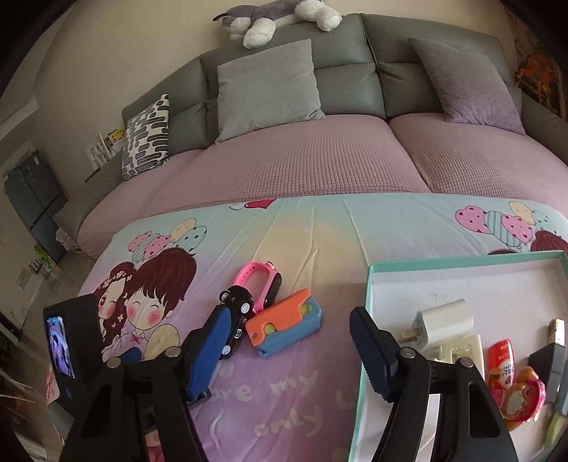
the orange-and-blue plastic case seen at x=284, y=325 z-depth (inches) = 7.2
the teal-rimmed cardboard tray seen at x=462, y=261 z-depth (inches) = 6.2
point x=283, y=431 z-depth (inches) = 5.3
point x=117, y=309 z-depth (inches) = 10.5
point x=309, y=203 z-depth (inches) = 12.6
